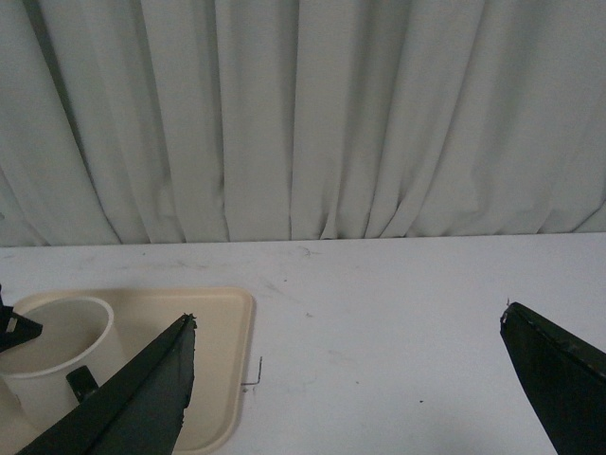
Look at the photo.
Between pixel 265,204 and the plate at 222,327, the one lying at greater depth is pixel 265,204.
